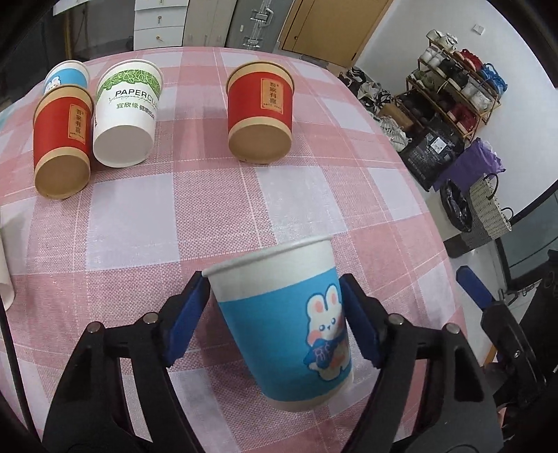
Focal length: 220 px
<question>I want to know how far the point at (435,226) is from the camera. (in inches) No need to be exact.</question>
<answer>10 in</answer>
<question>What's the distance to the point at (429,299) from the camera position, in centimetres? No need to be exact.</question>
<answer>18 cm</answer>
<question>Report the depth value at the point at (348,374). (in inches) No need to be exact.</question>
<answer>3 in</answer>
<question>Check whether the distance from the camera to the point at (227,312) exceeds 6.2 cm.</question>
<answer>yes</answer>
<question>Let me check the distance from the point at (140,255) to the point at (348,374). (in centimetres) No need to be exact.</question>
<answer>14 cm</answer>
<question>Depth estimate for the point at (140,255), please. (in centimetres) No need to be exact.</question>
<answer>12 cm</answer>
